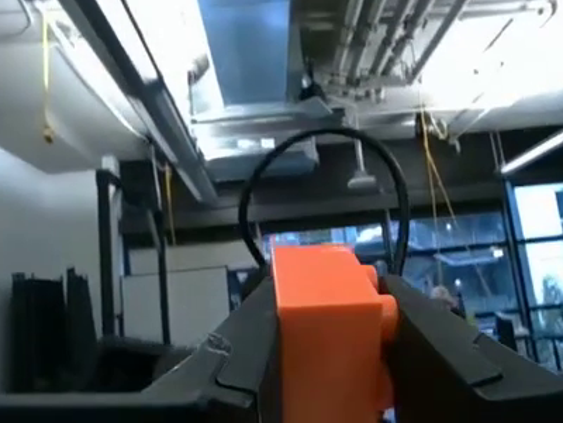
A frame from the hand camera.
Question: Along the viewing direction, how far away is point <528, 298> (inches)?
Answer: About 189.1 inches

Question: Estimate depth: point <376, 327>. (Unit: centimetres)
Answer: About 8.7 centimetres

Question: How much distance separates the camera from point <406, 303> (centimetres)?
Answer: About 8.8 centimetres

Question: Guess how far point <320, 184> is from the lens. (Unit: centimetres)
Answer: About 505.2 centimetres

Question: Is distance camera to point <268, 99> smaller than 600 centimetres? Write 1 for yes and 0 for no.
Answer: 1

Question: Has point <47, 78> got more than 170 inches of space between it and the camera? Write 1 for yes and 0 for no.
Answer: 0

